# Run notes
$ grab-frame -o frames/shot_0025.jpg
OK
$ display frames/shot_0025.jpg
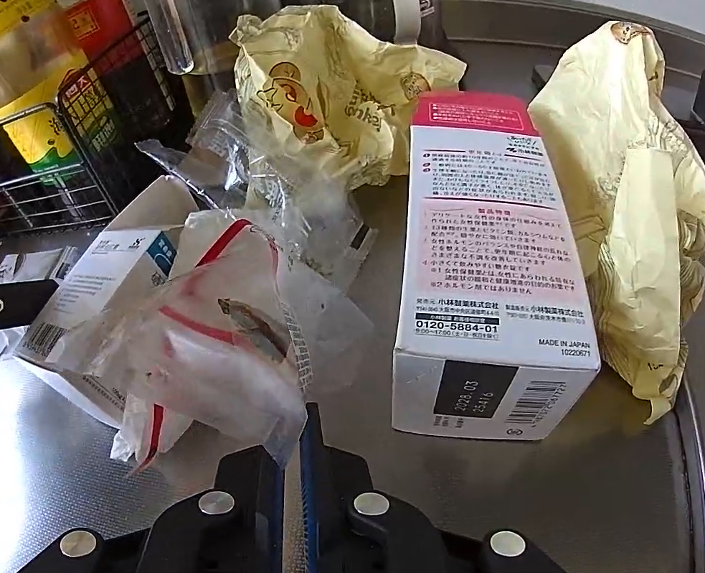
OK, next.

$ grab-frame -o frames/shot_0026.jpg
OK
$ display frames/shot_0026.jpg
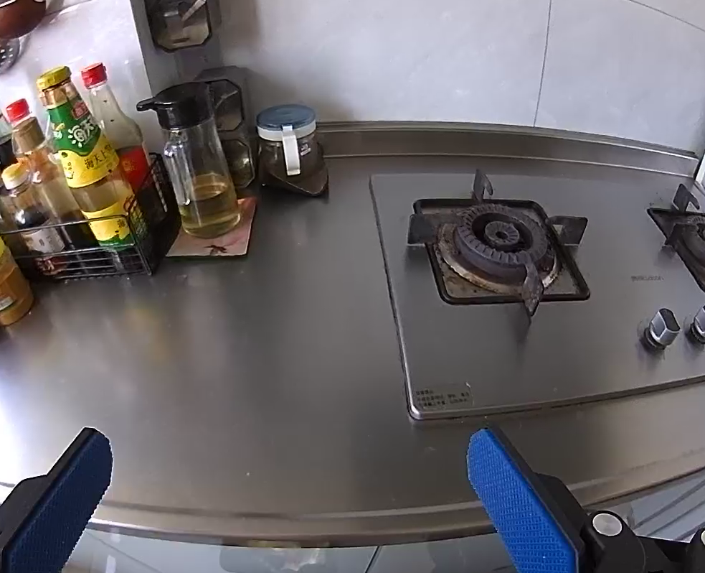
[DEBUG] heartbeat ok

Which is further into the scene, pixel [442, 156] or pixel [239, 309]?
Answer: pixel [442, 156]
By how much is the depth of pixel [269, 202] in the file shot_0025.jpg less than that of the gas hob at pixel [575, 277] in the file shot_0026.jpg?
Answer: 29.6 cm
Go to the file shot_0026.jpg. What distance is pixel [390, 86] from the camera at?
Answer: 64.9 cm
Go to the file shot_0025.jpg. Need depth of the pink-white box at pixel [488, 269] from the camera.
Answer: 12.4 cm
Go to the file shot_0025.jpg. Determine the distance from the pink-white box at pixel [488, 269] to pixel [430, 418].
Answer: 5.2 cm
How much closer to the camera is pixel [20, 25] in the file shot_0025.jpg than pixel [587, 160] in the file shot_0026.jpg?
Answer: 58.1 cm
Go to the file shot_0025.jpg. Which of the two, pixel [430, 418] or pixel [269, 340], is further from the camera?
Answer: pixel [430, 418]
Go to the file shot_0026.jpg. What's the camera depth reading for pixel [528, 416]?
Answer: 37.3 cm
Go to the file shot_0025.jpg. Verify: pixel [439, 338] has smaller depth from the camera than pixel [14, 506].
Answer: yes
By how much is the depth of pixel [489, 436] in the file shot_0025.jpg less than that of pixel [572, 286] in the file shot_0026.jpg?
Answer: 33.6 cm
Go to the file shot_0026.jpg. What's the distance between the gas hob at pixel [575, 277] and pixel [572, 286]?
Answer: 1.9 cm
